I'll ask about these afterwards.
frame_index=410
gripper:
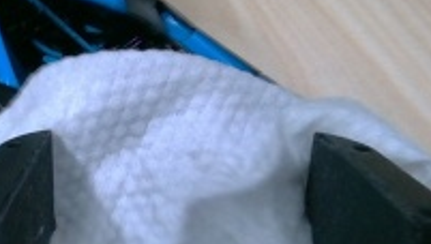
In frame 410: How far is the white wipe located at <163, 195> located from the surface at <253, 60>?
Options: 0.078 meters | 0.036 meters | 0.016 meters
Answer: 0.078 meters
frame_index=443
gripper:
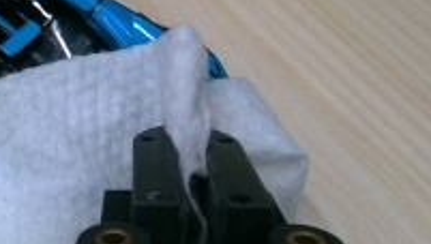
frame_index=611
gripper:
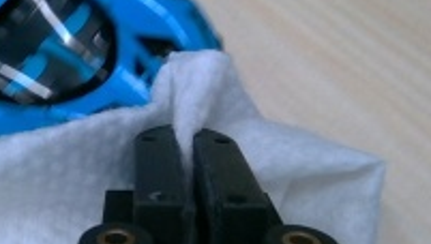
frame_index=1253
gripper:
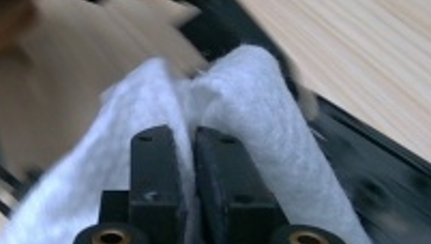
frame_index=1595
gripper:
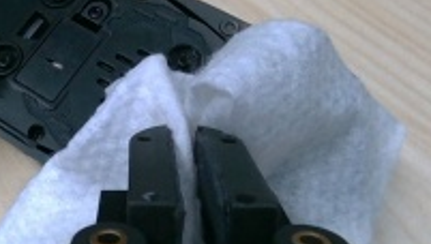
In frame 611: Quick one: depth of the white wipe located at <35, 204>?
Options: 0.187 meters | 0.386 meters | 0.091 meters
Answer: 0.091 meters
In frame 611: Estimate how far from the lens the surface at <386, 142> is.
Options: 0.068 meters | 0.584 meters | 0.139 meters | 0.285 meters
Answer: 0.139 meters
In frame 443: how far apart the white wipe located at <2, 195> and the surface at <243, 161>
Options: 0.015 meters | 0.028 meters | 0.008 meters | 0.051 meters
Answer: 0.051 meters
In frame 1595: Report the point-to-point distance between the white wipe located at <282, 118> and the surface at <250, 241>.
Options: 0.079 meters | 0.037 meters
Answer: 0.037 meters
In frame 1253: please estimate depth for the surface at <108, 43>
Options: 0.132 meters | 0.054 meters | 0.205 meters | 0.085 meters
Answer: 0.205 meters
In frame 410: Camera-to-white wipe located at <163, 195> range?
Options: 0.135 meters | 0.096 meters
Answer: 0.096 meters
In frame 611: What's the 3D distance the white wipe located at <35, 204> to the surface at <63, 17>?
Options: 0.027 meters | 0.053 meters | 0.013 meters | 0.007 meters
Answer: 0.053 meters
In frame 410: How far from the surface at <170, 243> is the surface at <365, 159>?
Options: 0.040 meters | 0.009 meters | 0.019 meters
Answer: 0.040 meters
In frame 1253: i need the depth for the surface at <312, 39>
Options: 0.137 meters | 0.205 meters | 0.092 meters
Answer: 0.205 meters
